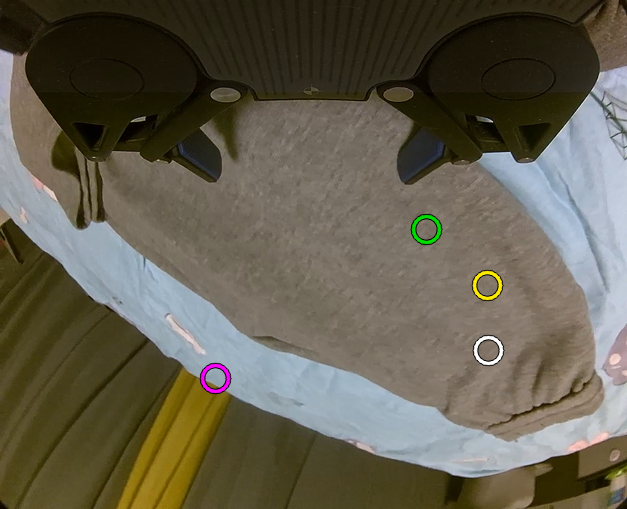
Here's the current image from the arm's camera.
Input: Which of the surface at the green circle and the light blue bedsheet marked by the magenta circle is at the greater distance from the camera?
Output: The light blue bedsheet marked by the magenta circle.
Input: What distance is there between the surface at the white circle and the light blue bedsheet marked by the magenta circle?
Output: 475 millimeters.
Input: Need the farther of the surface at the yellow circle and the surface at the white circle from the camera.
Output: The surface at the white circle.
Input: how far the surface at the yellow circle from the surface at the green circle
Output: 58 millimeters.
